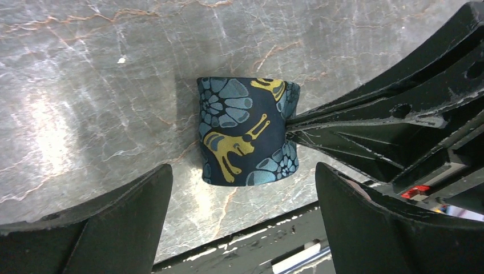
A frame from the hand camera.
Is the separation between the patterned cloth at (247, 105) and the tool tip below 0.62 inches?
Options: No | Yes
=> No
